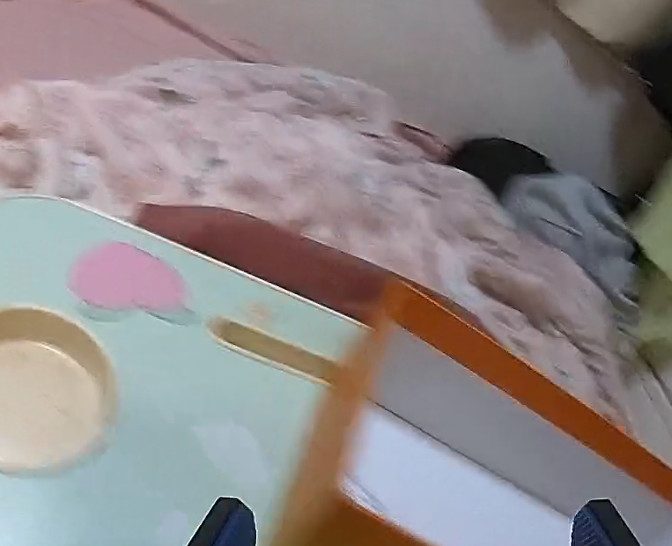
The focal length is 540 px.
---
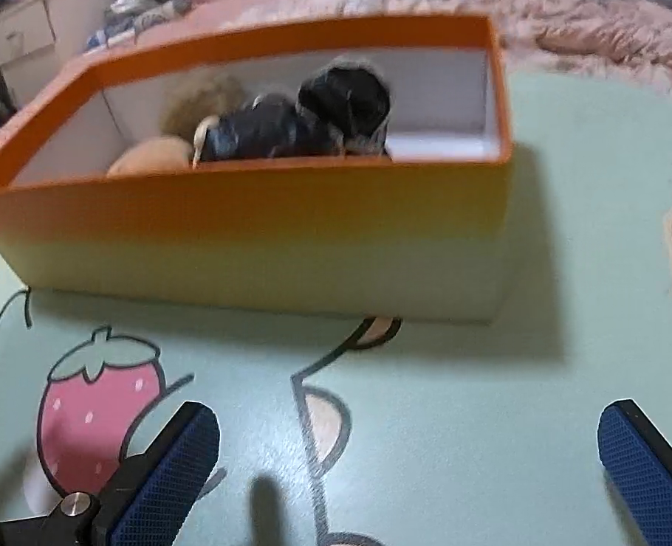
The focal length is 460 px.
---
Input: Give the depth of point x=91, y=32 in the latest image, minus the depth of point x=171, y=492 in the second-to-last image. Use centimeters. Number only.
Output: 108.8
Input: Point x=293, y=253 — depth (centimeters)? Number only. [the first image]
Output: 36.0
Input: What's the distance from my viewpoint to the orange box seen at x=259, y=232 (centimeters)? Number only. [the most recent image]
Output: 13.8
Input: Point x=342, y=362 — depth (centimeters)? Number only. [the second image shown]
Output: 15.3
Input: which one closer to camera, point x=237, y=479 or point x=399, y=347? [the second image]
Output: point x=237, y=479
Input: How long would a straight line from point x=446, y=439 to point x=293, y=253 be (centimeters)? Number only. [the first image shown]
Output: 16.1
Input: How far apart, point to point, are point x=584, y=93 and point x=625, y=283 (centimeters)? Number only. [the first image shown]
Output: 56.5
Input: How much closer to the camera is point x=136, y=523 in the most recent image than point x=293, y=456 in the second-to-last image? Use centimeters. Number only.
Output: 14.7
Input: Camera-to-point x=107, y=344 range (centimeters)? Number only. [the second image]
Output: 17.8
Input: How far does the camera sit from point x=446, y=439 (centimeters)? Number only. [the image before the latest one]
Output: 26.4
